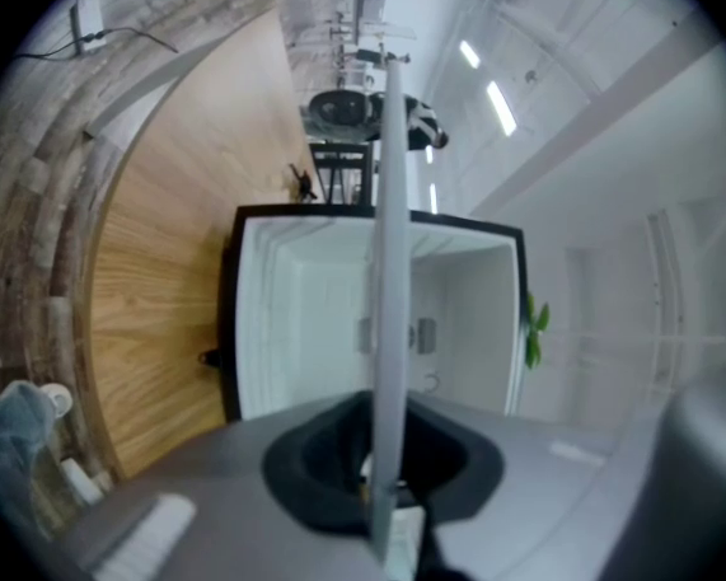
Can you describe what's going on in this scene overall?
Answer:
This is a sideways, wide-angle view of a bright indoor room with pale walls and a wood-look floor. A box-like object with a dark rim and a white interior sits against a wooden surface in the middle, and a long grey bar crosses in front of it. Blurry dark and grey parts fill the foreground, and furniture and a person-like figure are visible farther back.
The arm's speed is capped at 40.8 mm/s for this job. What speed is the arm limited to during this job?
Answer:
The arm is limited to 40.8 mm/s.
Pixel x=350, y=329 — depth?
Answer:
About 433 millimetres.
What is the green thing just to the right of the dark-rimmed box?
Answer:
It looks like the leaves of a plant.
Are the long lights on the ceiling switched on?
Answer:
Yes, they are glowing bright white.
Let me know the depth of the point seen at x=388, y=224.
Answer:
About 76 millimetres.
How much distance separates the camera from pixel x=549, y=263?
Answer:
About 1645 millimetres.
